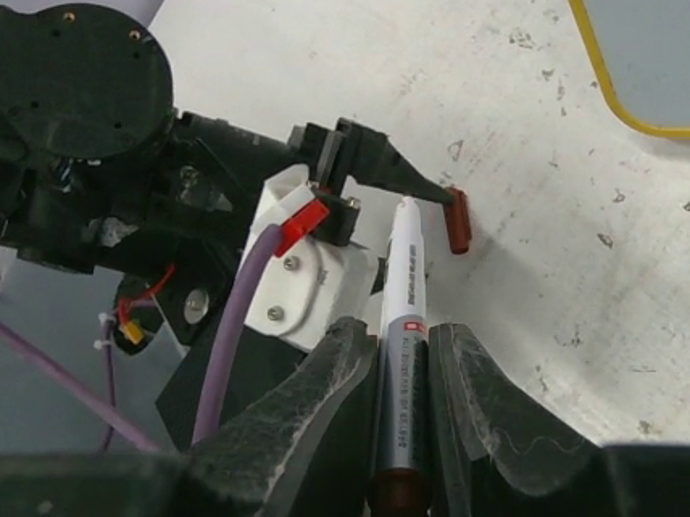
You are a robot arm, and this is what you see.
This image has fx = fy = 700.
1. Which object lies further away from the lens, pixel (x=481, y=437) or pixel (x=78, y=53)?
Pixel (x=78, y=53).
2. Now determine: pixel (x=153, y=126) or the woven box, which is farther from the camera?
This photo doesn't show any woven box.
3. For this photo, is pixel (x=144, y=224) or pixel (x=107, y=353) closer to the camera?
Pixel (x=144, y=224).
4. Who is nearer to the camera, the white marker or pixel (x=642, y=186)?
The white marker.
